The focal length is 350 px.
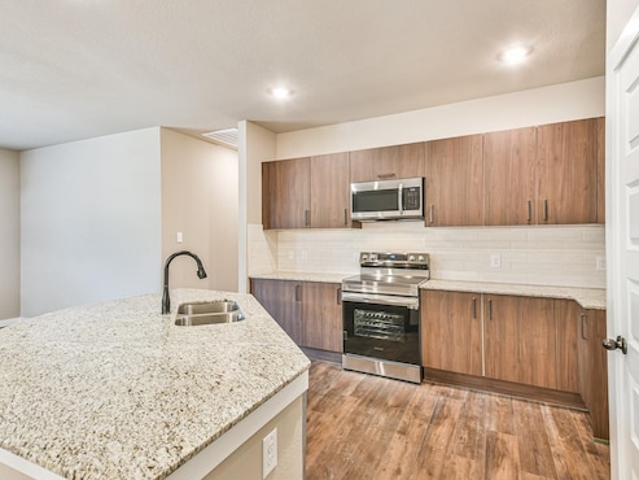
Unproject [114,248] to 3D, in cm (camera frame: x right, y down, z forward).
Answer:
(-260, 10, 435)

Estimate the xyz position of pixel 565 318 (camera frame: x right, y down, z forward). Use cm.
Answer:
(178, 57, 268)

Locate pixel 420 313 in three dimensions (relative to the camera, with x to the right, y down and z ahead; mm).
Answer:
(872, 636, 3151)

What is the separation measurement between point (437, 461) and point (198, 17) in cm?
293

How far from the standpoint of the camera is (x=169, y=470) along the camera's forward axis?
66 cm

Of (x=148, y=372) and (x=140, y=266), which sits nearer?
(x=148, y=372)

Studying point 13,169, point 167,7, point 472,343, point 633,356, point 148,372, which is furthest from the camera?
point 13,169

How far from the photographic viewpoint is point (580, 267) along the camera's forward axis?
10.1ft

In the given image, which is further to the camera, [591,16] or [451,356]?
[451,356]

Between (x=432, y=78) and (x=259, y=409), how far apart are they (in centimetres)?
283

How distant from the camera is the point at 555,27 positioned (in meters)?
2.24

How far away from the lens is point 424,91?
317 cm

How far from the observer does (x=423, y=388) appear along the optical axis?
3.10 m

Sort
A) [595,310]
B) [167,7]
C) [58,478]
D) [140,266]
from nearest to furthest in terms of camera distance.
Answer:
[58,478] < [167,7] < [595,310] < [140,266]

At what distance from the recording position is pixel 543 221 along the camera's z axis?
9.58 feet

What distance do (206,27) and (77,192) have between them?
11.9 ft

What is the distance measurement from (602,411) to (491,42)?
2.46m

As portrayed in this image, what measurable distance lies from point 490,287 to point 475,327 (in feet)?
1.18

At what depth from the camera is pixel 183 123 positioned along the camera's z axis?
156 inches

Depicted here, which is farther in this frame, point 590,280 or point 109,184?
point 109,184

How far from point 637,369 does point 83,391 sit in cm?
179

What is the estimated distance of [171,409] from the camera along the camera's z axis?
34.1 inches

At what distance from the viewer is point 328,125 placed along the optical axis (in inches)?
161
